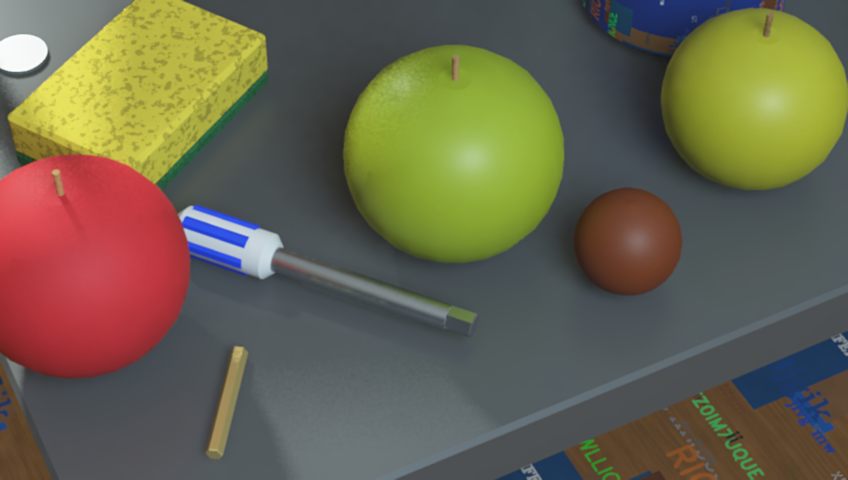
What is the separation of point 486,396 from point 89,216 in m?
0.15

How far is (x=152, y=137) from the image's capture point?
0.68 meters

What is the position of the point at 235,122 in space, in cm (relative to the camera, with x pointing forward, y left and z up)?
(72.2, 7.7, 4.8)

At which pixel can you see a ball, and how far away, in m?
(627,241), 0.632 m

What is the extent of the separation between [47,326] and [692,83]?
0.830 feet

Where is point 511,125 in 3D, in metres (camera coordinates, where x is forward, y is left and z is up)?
(0.623, -0.031, 0.040)

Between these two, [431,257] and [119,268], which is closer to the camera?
[119,268]

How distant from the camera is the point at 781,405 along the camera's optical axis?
149.7 cm

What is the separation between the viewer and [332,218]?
686 mm

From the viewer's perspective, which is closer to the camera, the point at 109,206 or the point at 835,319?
the point at 109,206

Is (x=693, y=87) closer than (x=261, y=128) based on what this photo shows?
Yes

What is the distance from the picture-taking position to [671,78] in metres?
0.67

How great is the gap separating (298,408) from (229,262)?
66mm

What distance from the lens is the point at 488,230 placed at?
631 millimetres

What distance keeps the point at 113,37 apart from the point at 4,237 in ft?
0.51

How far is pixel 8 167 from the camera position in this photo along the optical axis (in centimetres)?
70.4

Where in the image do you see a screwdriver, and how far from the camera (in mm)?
(270, 257), 653 mm

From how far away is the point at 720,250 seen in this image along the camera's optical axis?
676 mm

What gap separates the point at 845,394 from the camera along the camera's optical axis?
59.24 inches
